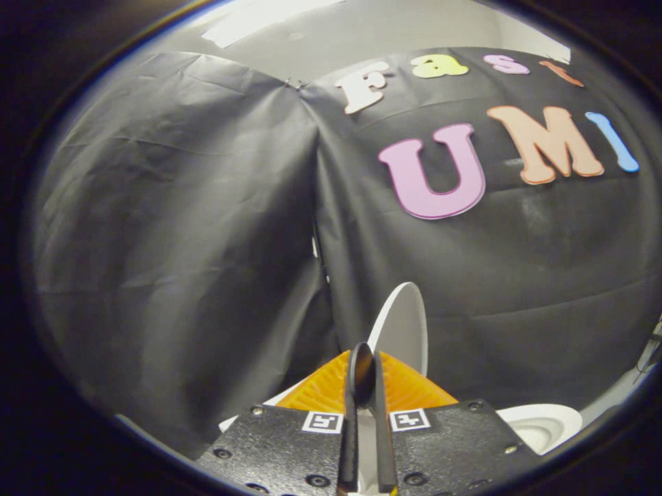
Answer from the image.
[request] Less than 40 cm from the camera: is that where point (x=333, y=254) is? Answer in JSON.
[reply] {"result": false}
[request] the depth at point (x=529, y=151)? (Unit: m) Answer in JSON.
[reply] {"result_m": 0.337}
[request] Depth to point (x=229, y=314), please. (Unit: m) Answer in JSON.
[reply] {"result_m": 0.389}
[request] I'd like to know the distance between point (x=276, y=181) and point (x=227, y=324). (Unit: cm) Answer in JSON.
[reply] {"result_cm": 43.0}
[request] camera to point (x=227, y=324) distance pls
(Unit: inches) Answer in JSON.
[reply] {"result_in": 14.9}
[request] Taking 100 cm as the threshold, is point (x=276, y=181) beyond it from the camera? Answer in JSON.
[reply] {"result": false}
